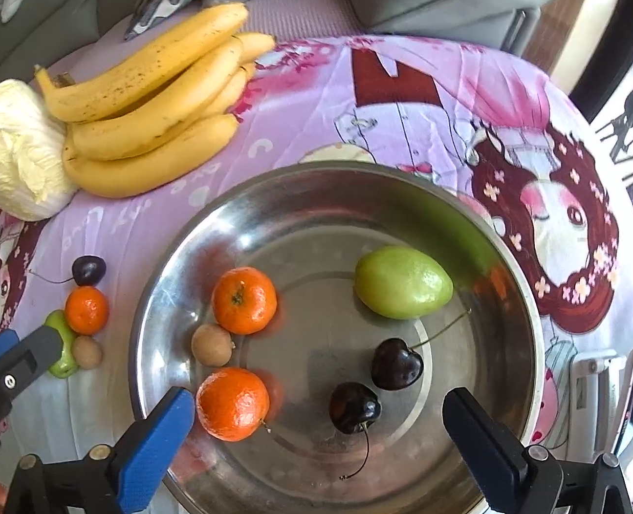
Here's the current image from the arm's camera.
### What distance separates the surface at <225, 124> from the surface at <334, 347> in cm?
19.5 cm

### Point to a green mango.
<403, 282>

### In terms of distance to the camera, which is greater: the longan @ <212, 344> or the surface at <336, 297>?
The surface at <336, 297>

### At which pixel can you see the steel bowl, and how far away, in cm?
<310, 185>, 18.0 cm

